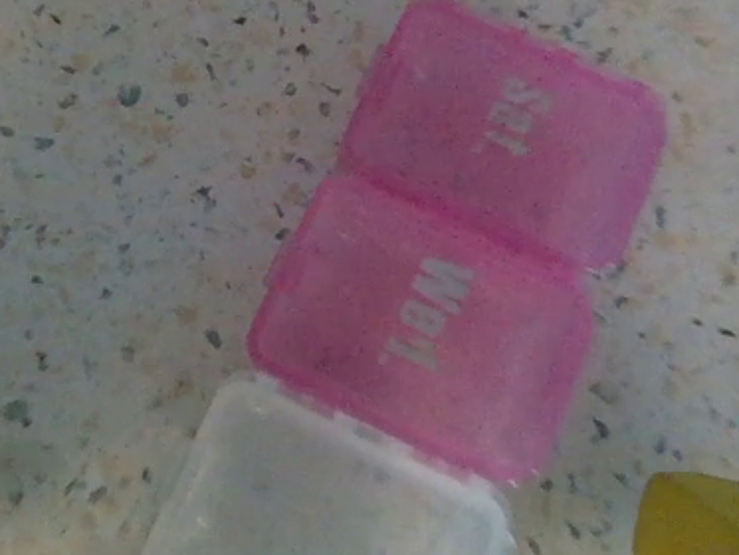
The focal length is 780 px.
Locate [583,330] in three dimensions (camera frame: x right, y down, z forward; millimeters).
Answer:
(27, 6, 103)

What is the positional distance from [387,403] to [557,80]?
0.049m

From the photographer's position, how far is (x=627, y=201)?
105 millimetres

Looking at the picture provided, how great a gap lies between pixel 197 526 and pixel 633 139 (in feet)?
0.264

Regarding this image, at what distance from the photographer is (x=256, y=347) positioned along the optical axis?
3.78 inches

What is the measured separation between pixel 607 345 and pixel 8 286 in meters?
0.093

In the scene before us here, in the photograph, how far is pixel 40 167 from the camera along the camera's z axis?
4.61 inches

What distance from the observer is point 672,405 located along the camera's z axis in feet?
0.412

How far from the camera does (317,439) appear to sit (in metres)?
0.115

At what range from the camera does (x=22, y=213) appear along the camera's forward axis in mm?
116

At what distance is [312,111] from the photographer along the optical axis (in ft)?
0.408

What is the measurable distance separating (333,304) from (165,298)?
0.108 feet

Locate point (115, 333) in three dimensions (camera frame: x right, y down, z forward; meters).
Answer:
(-0.038, 0.009, 0.115)

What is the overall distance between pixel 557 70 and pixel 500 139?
1.3cm

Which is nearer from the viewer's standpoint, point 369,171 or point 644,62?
point 369,171

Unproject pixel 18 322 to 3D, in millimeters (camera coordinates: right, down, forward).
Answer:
(-53, 7, 113)

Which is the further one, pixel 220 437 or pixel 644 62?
pixel 644 62

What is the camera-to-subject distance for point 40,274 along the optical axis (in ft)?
0.376

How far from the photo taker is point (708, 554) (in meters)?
0.085

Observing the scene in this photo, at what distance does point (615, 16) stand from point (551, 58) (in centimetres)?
3.5

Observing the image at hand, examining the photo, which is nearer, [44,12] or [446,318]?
[446,318]
